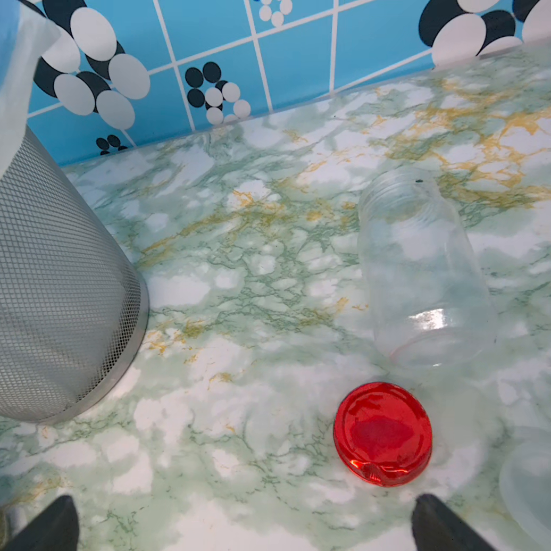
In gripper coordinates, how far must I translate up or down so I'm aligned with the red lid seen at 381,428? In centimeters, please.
down: 8.8
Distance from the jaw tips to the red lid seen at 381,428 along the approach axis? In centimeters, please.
12.4
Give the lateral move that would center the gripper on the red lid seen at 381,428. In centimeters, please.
right: 9.8
